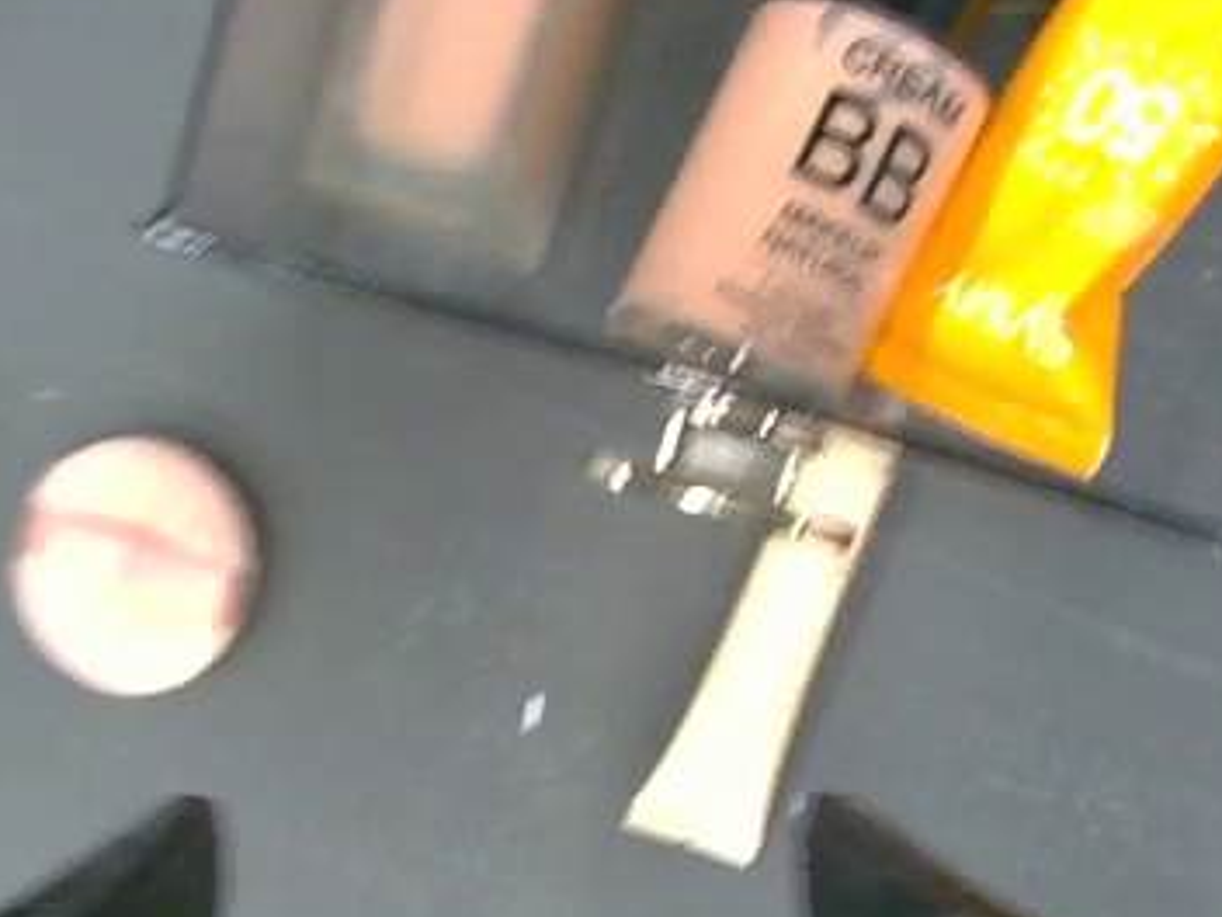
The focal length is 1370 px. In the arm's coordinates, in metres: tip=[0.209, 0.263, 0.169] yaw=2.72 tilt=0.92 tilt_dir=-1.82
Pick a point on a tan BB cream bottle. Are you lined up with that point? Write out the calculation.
Tan BB cream bottle: pixel (841, 123)
Spot straight below the gripper: (670, 752)
Offset right in the image ≈ 0.035 m
Offset up in the image ≈ 0.091 m
Image right, in the arm's axes = (cos(yaw), sin(yaw)) = (cos(2.72), sin(2.72)) = (-0.912, 0.409)
Image up, in the arm's axes = (-sin(yaw), cos(yaw)) = (-0.409, -0.912)
Move = offset right · image right + offset up · image up = 0.035 · (-0.912, 0.409) + 0.091 · (-0.409, -0.912) = (-0.069, -0.069) m
New position = tip + move = (0.209, 0.263) + (-0.069, -0.069) = (0.140, 0.194) m
Distance to move = √((-0.069)² + (-0.069)²) = 0.098 m
Lined up (within 0.02 m)? 0.098 ≥ 0.02, so no
